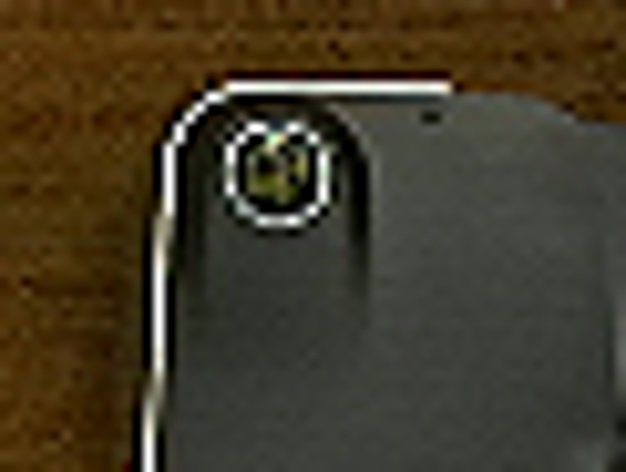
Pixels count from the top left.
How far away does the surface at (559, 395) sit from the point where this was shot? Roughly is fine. 45 cm
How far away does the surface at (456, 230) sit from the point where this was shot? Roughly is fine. 47 cm
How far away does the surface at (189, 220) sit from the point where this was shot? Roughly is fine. 45 cm
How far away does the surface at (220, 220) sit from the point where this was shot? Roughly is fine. 45 cm
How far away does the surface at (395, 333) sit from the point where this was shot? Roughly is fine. 45 cm
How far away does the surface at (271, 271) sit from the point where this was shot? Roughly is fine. 45 cm
